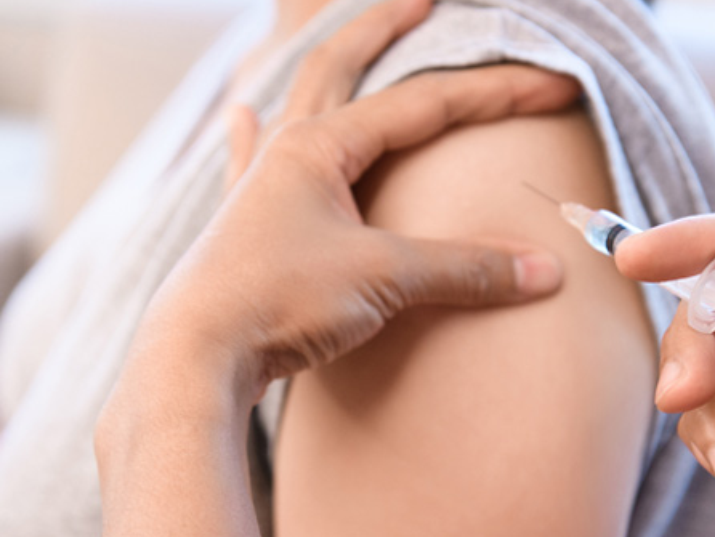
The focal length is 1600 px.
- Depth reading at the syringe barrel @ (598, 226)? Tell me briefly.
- Somewhere near 513 mm.
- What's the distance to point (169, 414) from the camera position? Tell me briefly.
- Estimated at 487 mm.
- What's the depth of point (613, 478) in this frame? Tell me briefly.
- Point (613, 478) sits about 539 mm away.
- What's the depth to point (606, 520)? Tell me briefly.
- It's about 537 mm away.
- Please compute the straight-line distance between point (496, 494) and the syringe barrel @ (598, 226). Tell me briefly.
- Just about 93 mm.
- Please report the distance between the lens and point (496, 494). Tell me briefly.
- 524 mm or so.
